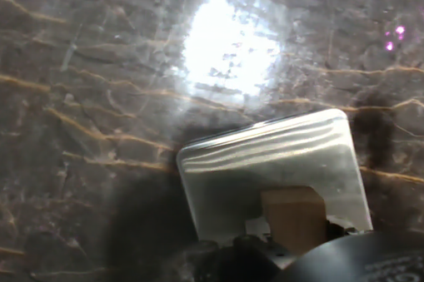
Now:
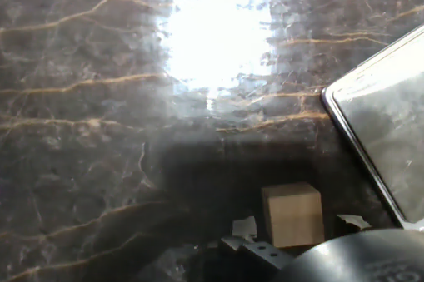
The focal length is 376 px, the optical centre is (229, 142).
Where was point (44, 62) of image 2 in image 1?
out of view
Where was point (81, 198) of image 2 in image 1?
out of view
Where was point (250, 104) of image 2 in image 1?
[105, 139]
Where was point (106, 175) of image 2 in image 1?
out of view
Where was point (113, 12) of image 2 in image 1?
out of view
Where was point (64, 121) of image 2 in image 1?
out of view
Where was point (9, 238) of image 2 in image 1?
out of view
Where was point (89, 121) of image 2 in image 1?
out of view
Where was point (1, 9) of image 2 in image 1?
out of view
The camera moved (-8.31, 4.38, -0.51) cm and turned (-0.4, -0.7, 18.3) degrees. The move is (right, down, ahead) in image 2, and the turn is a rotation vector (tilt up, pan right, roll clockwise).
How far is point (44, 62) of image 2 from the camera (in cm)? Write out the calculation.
In image 1: out of view, so can't triangulate
Depth by eye ~ 22.6 cm
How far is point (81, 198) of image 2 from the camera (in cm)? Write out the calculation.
In image 1: out of view, so can't triangulate
Depth by eye ~ 23.7 cm
